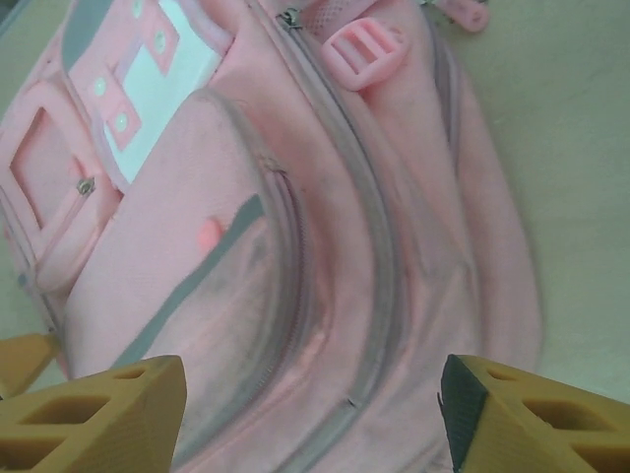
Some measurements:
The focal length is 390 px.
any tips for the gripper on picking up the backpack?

grip a strap or thick fabric, not the zipper pulls

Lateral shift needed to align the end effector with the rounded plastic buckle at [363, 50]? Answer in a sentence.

The arm's lateral step to align the jaws with the rounded plastic buckle at [363, 50] is 23 millimeters to the right.

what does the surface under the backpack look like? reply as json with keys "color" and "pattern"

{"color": "pale greenish beige", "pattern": "plain"}

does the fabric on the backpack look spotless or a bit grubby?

a bit grubby, with dark smudges

